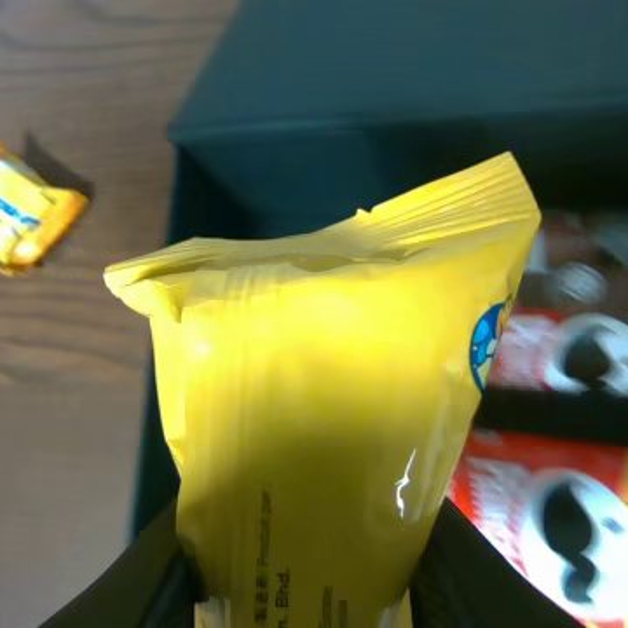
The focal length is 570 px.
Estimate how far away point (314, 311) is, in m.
0.072
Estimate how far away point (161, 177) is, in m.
0.320
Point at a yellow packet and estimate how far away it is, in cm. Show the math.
Location: (328, 328)
Edge pixels: (317, 231), (411, 574)
Size in pixels = √((411 - 317)² + (574 - 231)²) = 356 px
Physical size ≈ 4.9 cm
Distance = focal length · physical size / size in pixels = 570 · 4.9 / 356 = 7.8 cm
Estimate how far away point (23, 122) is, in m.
0.361
